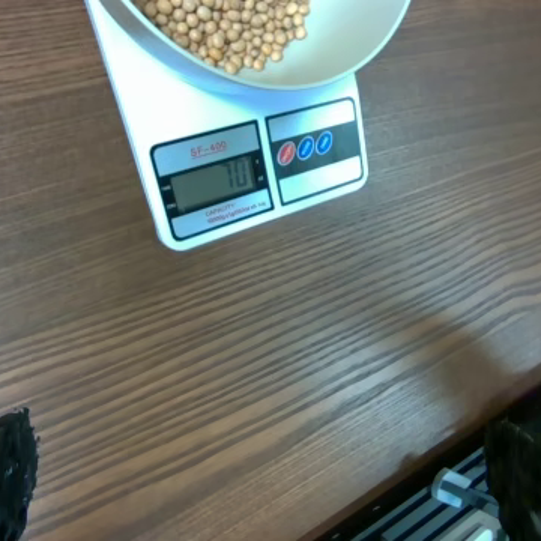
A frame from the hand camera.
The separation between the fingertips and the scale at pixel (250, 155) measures 22.2cm.
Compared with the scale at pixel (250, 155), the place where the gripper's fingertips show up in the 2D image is lower.
